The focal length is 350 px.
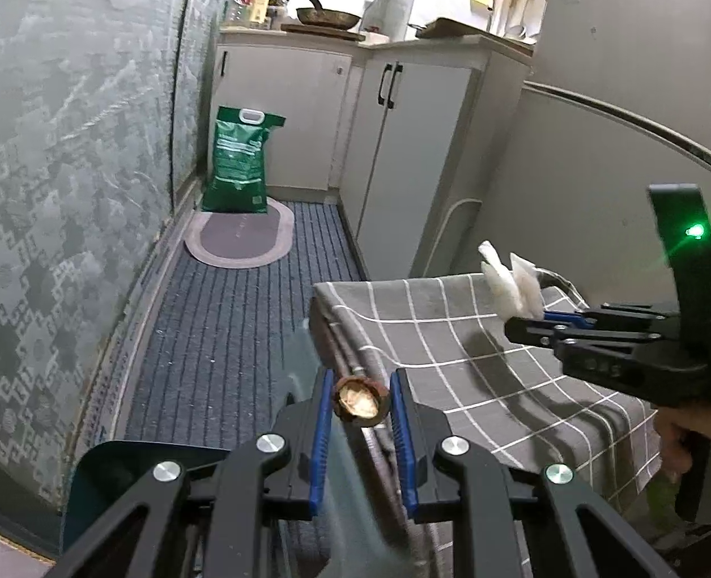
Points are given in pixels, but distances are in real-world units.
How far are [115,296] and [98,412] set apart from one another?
0.237m

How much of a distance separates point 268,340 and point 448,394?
0.669 meters

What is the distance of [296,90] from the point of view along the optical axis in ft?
3.923

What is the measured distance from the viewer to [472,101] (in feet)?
1.691

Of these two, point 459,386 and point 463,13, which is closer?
point 459,386

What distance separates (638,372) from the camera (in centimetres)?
11.9

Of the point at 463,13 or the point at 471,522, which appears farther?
the point at 463,13

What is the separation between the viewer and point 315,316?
0.840 ft

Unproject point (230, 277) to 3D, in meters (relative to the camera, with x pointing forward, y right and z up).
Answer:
(0.994, -0.372, 0.035)

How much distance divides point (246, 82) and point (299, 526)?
4.610 feet

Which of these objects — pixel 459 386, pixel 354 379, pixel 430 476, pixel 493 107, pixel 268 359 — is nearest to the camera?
pixel 430 476

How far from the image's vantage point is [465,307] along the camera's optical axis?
29.1 cm

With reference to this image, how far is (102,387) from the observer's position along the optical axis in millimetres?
487

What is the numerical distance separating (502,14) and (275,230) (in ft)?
4.271

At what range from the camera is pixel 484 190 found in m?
0.595

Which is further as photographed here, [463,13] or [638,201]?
[463,13]

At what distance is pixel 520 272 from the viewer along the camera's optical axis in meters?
0.231

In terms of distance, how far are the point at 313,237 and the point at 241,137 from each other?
0.493m

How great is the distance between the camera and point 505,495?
0.060m

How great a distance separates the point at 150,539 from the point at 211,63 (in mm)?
1563

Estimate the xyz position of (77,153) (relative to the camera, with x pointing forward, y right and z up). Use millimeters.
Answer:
(363, -414, 201)

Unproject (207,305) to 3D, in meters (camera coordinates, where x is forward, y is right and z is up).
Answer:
(0.877, -0.399, -0.043)

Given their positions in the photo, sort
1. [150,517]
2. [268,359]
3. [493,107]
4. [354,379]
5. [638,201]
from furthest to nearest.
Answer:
1. [268,359]
2. [493,107]
3. [638,201]
4. [354,379]
5. [150,517]
